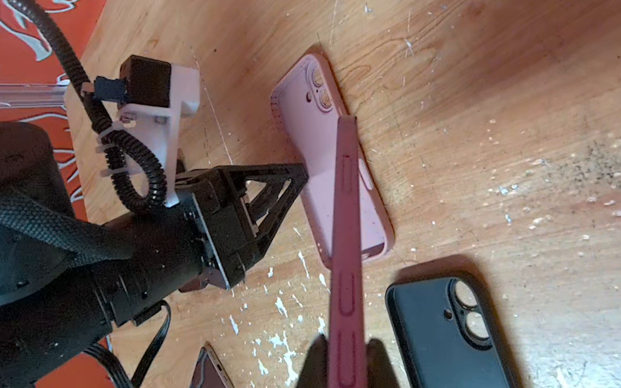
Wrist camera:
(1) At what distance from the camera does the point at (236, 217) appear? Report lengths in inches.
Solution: 10.5 in
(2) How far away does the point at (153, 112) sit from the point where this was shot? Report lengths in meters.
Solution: 0.260 m
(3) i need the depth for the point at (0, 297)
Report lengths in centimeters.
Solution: 19.7 cm
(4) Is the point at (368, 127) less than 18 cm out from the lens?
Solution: no
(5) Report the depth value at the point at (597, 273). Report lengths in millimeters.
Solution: 187 mm
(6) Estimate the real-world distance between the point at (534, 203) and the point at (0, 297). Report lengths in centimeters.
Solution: 25.6 cm
